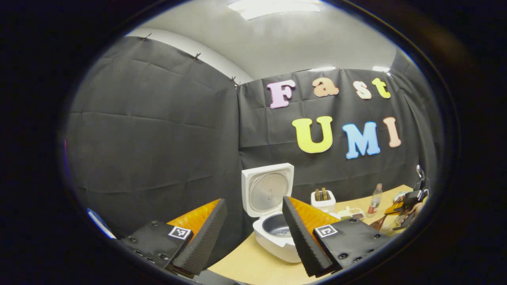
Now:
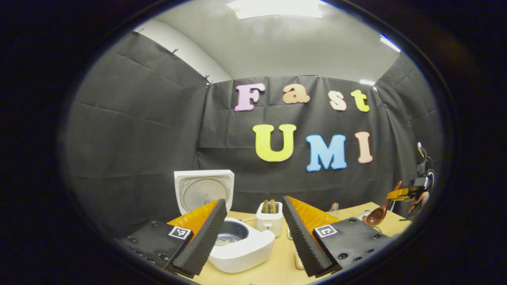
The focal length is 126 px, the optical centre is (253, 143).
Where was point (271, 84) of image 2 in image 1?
[299, 79]
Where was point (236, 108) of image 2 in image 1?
[271, 106]
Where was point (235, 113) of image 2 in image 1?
[271, 110]
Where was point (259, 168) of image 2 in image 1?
[301, 160]
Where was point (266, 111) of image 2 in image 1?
[301, 106]
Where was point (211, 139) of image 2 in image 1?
[252, 137]
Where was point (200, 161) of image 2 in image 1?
[243, 160]
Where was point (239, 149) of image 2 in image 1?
[281, 145]
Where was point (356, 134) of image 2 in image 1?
[384, 120]
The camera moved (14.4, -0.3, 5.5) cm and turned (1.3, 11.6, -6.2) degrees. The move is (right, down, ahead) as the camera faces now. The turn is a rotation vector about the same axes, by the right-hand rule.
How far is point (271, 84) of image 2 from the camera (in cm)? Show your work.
Match in image 1: (299, 79)
Lens distortion: too large to triangulate
Depth ≈ 114.0 cm
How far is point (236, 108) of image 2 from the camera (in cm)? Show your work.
Match in image 1: (271, 106)
Lens distortion: too large to triangulate
Depth ≈ 115.9 cm
